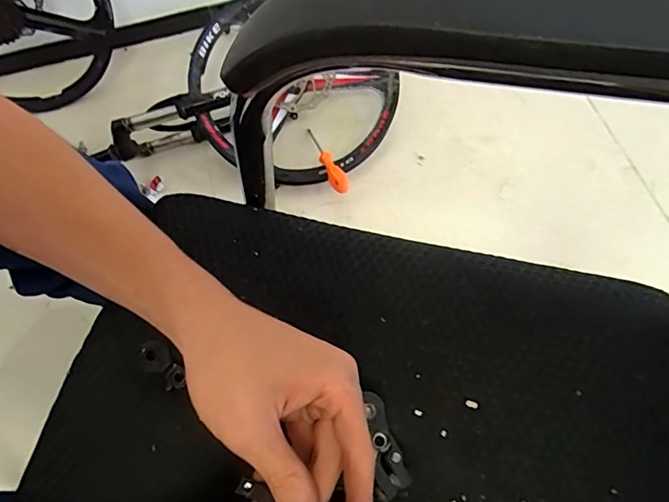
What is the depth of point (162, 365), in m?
0.335
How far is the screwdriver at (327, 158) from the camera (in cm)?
94.7
